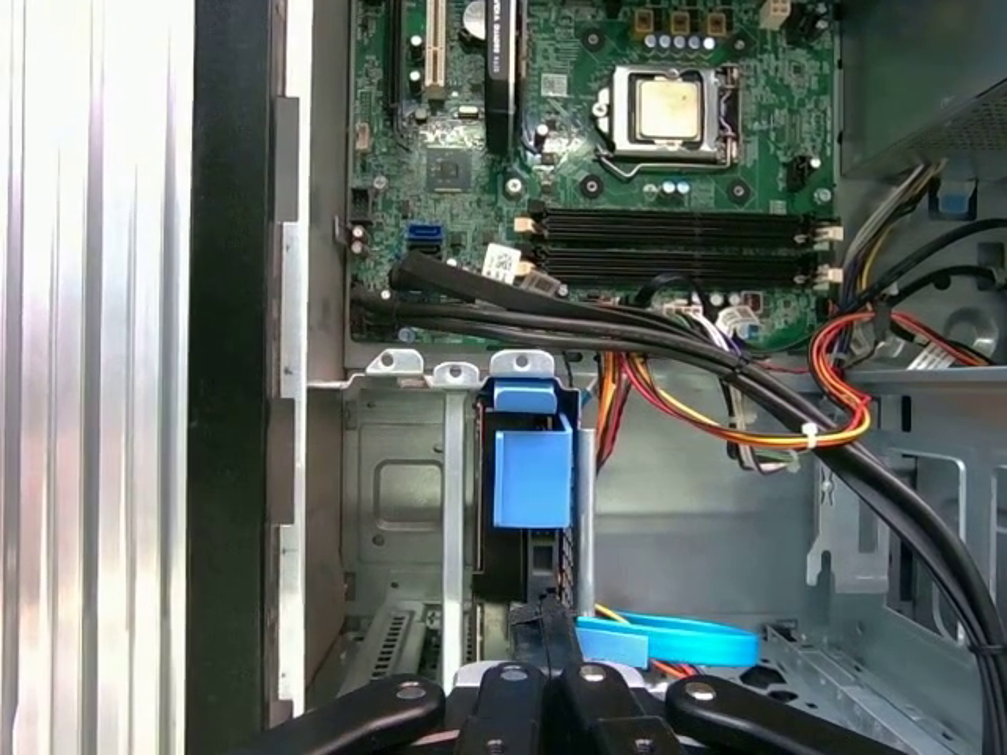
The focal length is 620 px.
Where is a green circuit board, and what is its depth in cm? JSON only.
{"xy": [789, 79], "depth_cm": 31.7}
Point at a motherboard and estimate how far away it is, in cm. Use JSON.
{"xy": [560, 148], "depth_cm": 31.1}
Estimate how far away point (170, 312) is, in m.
0.32
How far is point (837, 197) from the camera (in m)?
0.33
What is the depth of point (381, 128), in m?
0.31
